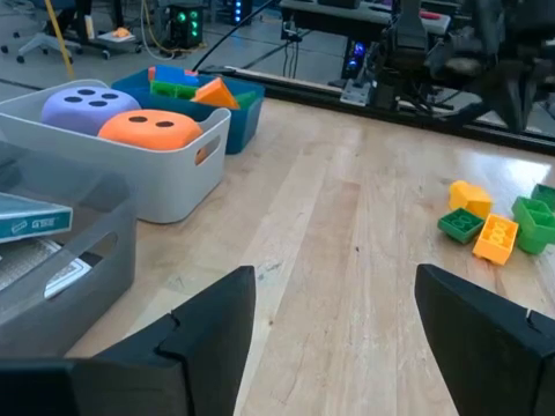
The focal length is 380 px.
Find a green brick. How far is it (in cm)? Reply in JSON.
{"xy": [461, 224], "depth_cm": 41.0}
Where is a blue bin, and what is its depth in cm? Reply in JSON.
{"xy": [135, 84], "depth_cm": 51.8}
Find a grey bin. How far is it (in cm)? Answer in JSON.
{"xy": [14, 325], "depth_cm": 19.9}
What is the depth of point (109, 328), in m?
0.27
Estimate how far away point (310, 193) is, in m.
0.46
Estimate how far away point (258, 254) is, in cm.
35.6
